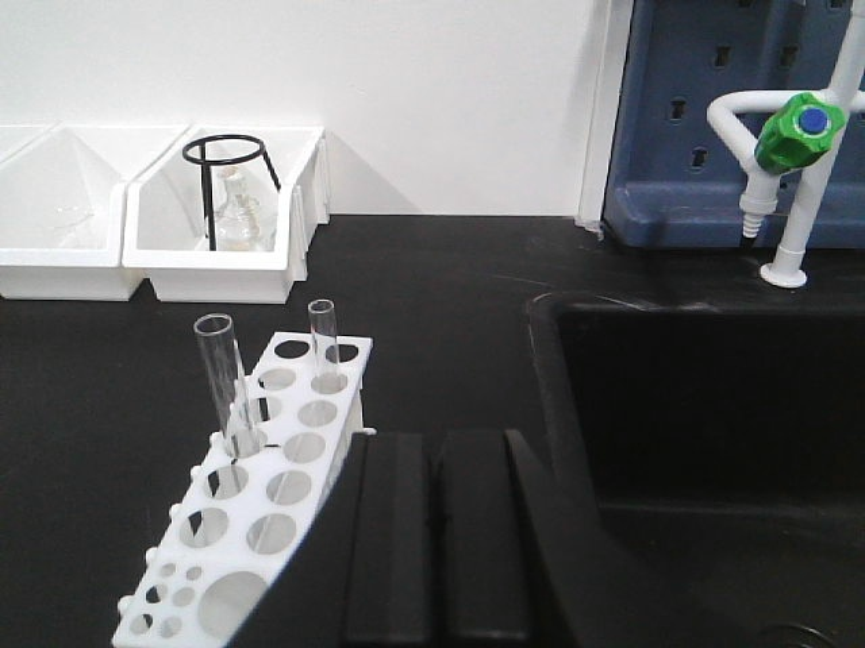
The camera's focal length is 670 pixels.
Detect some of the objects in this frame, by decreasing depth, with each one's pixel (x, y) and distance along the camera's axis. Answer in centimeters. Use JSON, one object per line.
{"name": "white plastic bin", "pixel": [62, 207], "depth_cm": 77.2}
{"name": "blue pegboard", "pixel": [673, 182], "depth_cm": 77.1}
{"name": "black sink", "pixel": [722, 446], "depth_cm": 73.5}
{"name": "clear glass bottle", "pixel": [238, 226], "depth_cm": 70.2}
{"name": "white plastic bin", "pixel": [165, 226], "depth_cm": 68.8}
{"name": "black ring stand", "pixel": [206, 165], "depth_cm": 64.2}
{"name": "white faucet", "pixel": [758, 199], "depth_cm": 48.6}
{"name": "glass test tube", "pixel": [327, 380], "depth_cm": 41.8}
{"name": "glass test tube", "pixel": [218, 346], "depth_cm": 32.8}
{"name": "white test tube rack", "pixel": [237, 525], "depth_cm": 32.6}

